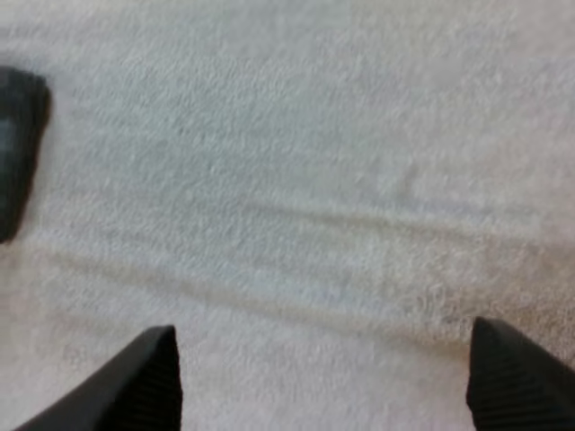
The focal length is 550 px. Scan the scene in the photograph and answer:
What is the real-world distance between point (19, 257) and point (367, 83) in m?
0.323

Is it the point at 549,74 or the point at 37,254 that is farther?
the point at 37,254

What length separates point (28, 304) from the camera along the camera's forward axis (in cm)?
45.8

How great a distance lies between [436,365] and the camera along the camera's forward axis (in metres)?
0.345

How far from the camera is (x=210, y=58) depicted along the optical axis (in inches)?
17.51

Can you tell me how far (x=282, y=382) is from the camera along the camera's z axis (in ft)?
1.229

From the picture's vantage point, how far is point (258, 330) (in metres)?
0.387

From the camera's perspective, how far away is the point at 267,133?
41.4cm

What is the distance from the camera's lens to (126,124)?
45.9 cm

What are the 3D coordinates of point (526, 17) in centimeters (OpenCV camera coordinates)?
(15.5, -13.8, 36.8)

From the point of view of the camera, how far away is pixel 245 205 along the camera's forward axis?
1.340 ft

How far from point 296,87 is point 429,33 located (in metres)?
0.102

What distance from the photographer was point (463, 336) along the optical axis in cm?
34.2

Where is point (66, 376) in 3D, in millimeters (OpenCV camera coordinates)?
(-178, 120, 432)

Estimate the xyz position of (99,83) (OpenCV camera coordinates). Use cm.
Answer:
(-16.8, -12.2, 47.7)

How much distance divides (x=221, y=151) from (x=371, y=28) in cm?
14.4

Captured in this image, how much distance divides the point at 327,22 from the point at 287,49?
1.43 inches

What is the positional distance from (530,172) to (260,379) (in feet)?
0.738

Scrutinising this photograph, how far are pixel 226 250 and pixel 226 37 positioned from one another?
17.5 cm
